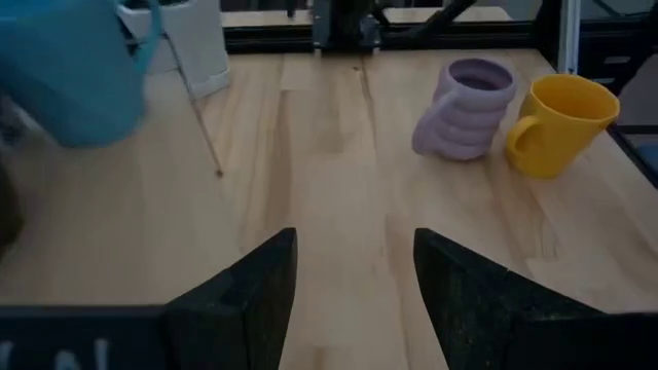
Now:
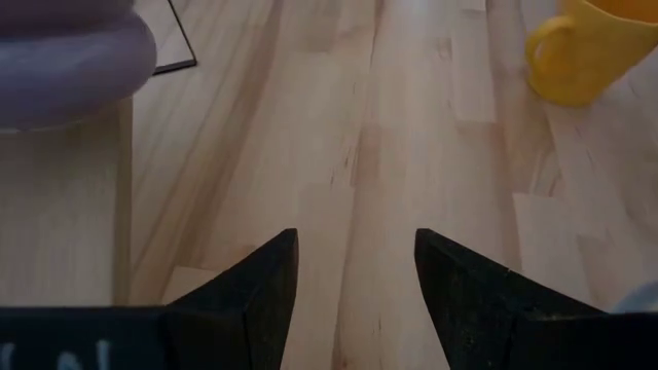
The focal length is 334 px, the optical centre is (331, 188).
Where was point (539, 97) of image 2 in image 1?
[519, 173]
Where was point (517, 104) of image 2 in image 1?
[505, 181]
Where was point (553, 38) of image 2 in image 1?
[527, 132]
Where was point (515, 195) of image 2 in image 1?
[528, 262]
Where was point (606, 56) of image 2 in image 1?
[568, 142]
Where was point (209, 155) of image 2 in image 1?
hidden
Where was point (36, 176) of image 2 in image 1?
hidden
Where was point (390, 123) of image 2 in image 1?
[408, 211]
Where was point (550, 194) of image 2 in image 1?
[554, 256]
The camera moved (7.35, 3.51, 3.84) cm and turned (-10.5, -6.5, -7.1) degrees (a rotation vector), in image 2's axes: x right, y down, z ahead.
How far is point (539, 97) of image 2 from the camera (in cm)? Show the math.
In image 1: (519, 173)
Lens distortion: small
Without the rotation = (519, 173) rotated by (10.5, 6.5, 7.1) degrees = (581, 135)
Shift in x = 581 - 539 = 42 px
Pixels from centre = 581 - 331 = 250 px
Depth = (focal length * move right - pixels from centre * move ahead) / shift = (334 * 7.35 - 250 * 3.84) / 42 = (2454.9 - 960) / 42 = 1494.9 / 42 = 35.6 cm
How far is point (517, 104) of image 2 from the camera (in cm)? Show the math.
In image 1: (505, 181)
Lens distortion: small
Without the rotation = (505, 181) rotated by (10.5, 6.5, 7.1) degrees = (563, 142)
Shift in x = 563 - 517 = 46 px
Pixels from centre = 563 - 331 = 232 px
Depth = (focal length * move right - pixels from centre * move ahead) / shift = (334 * 7.35 - 232 * 3.84) / 46 = (2454.9 - 890.88) / 46 = 1564.02 / 46 = 34.0 cm
